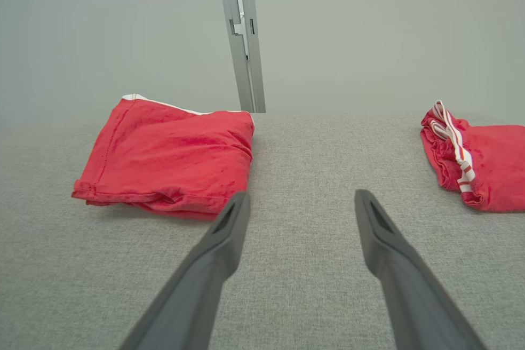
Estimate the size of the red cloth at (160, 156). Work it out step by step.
Real span: about 16.7 cm
Edges: (93, 146), (248, 170)
Span in the image = sqrt((248 - 93)^2 + (170 - 146)^2) = 157 px
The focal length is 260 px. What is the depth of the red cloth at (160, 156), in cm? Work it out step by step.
Depth = focal length * real span / span in the image = 260 * 16.7 / 157 = 27.7 cm
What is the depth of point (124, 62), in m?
0.761
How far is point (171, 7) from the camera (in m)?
0.671
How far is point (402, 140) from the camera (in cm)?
36.8
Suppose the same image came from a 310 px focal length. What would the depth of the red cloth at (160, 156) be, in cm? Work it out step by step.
Depth = focal length * real span / span in the image = 310 * 16.7 / 157 = 33.0 cm
